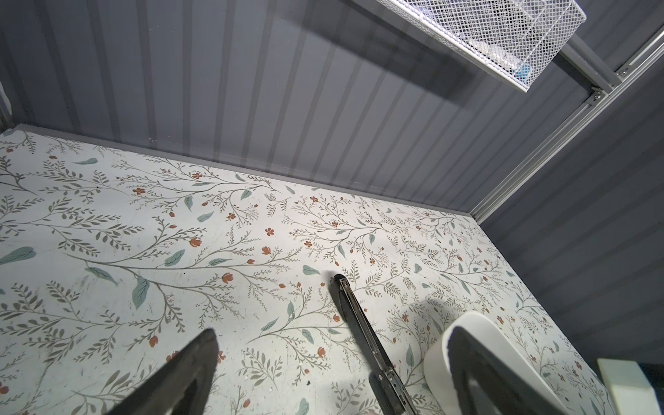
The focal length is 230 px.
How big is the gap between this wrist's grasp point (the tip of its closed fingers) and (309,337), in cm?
26.7

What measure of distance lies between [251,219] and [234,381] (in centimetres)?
23.6

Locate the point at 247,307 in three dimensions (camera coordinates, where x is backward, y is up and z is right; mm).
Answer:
(-323, -130, -118)

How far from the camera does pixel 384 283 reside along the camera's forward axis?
1.486 ft

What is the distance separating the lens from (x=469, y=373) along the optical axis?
80mm

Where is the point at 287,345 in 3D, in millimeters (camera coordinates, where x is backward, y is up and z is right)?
(-312, -173, -60)

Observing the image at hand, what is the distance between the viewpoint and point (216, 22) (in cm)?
36.4

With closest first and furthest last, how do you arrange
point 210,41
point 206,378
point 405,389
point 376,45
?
point 206,378 < point 405,389 < point 210,41 < point 376,45

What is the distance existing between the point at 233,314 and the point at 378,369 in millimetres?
207

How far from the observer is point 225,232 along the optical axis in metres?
0.388

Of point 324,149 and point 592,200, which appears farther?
point 592,200

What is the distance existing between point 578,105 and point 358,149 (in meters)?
0.620

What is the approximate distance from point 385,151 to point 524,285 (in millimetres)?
527

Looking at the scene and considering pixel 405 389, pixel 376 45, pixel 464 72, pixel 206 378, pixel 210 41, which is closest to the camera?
pixel 206 378

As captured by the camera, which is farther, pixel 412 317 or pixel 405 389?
pixel 412 317

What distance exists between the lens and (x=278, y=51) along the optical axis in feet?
1.333

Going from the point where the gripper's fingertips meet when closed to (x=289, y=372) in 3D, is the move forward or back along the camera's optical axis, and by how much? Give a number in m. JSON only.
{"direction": "forward", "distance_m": 0.197}

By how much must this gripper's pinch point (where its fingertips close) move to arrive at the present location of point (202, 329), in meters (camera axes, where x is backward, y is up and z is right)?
(-0.191, -0.089, -0.158)

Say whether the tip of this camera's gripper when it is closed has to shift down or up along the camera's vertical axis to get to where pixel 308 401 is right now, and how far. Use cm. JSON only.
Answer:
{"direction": "down", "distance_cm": 16.7}

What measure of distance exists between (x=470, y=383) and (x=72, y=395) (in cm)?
33.1

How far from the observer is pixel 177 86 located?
16.18 inches

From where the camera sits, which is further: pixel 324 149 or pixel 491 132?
pixel 491 132

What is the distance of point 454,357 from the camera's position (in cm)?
9.0

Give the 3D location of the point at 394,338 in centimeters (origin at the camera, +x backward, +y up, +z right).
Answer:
(-38.1, -20.1, 10.1)

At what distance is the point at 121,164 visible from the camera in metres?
0.396

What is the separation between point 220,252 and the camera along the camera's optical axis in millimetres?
361

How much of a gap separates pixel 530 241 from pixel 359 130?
640mm
